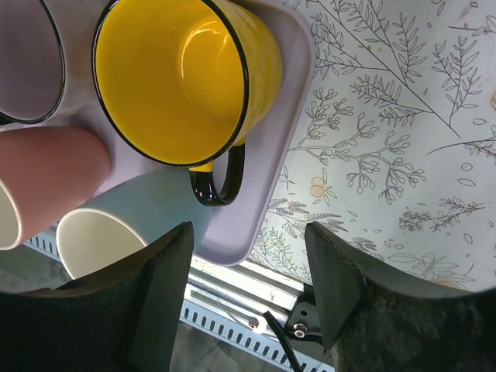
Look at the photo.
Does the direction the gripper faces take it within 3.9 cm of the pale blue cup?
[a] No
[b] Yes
a
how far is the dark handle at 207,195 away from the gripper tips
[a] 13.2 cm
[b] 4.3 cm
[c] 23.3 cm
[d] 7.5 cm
b
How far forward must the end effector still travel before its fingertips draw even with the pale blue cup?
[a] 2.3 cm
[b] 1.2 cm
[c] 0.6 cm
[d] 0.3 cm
a
